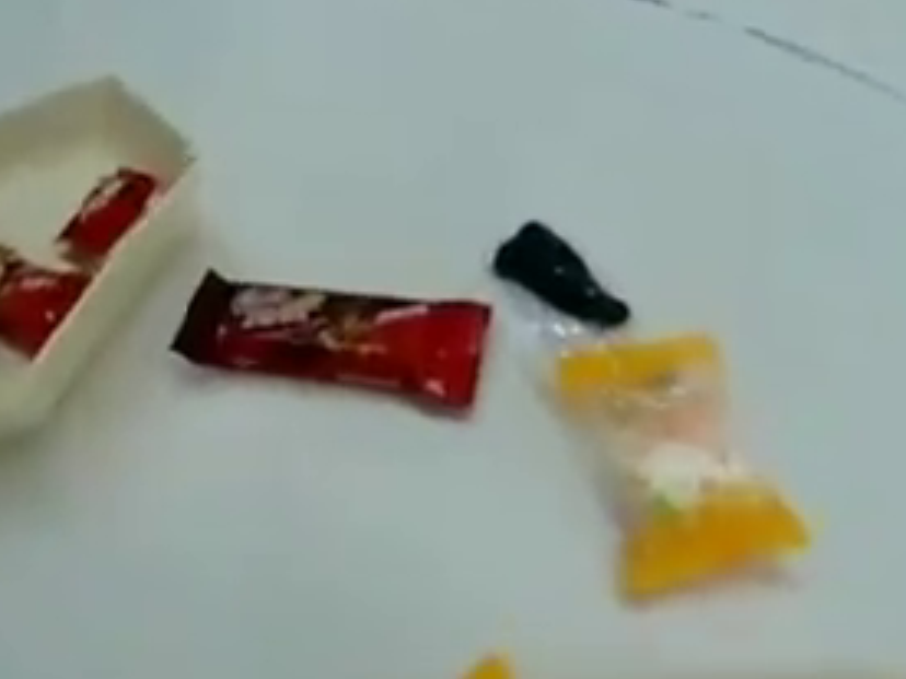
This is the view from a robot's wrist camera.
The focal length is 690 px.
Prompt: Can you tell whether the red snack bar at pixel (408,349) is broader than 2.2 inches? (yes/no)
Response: no

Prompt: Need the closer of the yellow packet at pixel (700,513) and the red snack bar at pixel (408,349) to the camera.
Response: the yellow packet

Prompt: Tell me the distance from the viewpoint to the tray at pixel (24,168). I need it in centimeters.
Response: 28.2 centimeters

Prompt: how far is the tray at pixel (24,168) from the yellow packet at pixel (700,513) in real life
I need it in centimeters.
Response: 33.3 centimeters

